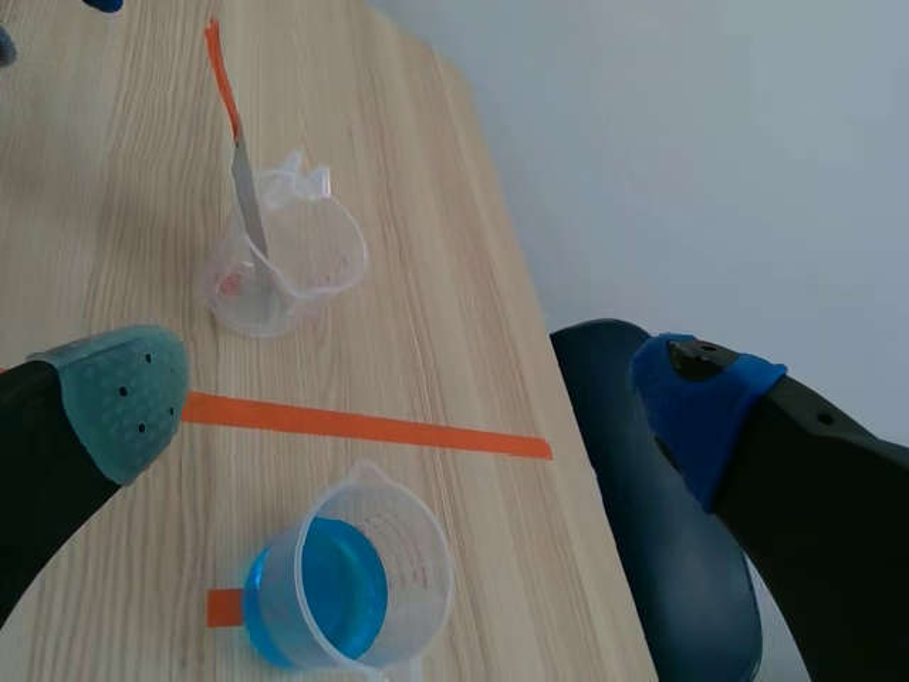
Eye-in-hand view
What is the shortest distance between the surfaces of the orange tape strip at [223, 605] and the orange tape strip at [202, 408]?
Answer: about 9.6 centimetres
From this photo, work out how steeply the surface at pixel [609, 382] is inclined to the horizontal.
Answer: about 67°
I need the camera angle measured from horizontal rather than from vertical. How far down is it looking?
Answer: about 37°
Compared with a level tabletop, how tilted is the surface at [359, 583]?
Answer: about 44°
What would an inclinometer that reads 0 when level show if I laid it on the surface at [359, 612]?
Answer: about 48°
